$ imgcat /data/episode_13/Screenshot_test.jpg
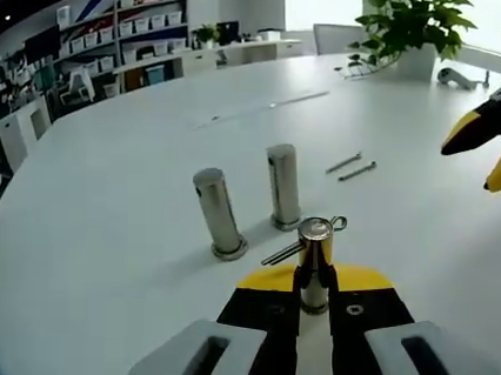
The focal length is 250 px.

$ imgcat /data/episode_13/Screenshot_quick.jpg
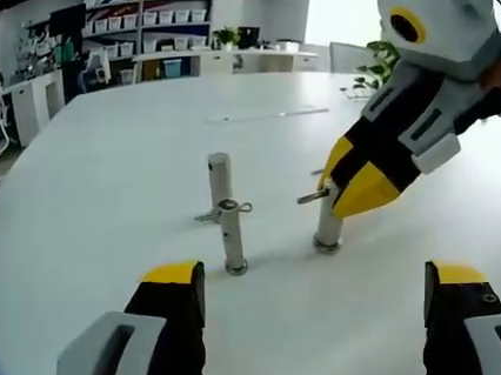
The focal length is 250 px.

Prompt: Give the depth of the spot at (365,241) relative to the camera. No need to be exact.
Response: 208 millimetres.

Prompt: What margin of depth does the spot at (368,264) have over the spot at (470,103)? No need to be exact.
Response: 87 millimetres.

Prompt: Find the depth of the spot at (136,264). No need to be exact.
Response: 190 millimetres.

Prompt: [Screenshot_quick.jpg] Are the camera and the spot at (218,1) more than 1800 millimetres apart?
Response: Yes.

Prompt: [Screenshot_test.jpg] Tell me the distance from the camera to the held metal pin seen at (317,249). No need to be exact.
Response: 92 millimetres.

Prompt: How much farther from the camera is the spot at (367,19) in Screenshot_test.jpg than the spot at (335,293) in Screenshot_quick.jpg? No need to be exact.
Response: 418 millimetres.

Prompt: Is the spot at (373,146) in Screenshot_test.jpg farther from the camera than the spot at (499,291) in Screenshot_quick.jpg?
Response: Yes.

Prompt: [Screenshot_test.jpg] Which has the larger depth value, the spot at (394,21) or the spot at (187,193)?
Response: The spot at (394,21).

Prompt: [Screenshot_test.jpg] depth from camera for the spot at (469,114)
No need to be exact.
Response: 133 millimetres.

